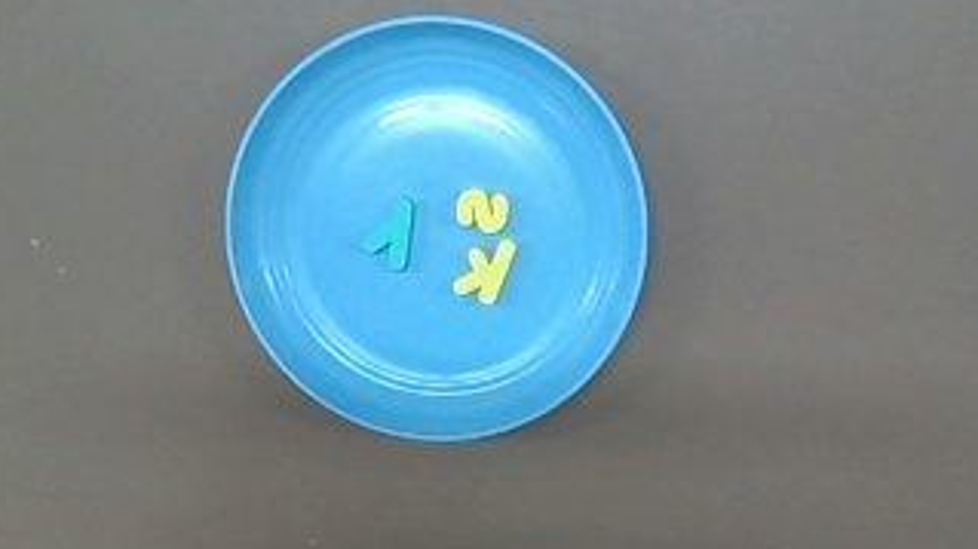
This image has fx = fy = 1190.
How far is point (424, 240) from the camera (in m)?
0.573
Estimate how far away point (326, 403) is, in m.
0.576
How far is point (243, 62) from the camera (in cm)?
56.2
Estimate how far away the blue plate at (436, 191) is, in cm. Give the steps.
Actual span ≈ 19.8 cm
Edges: (436, 16), (436, 440)
Apparent span = 440 - 16 = 424 px
Depth = focal length * actual span / apparent span = 1190 * 19.8 / 424 = 55.6 cm
